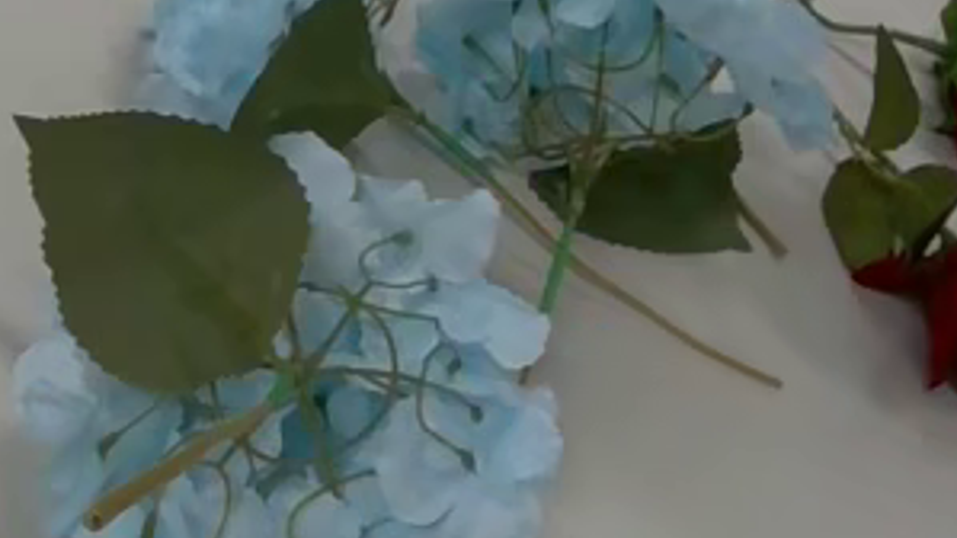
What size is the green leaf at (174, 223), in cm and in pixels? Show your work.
True size ≈ 8.3 cm
Edges: (153, 116), (206, 383)
Size in pixels = √((206 - 153)² + (383 - 116)²) = 272 px
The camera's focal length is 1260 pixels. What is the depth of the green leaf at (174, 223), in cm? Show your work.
Distance from the camera = focal length × true size / size in pixels = 1260 × 8.3 / 272 = 38.4 cm
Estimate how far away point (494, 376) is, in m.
0.41
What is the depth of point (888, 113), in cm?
58.4
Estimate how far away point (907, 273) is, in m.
0.53
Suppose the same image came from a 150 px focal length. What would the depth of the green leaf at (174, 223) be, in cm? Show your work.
Distance from the camera = focal length × true size / size in pixels = 150 × 8.3 / 272 = 4.6 cm
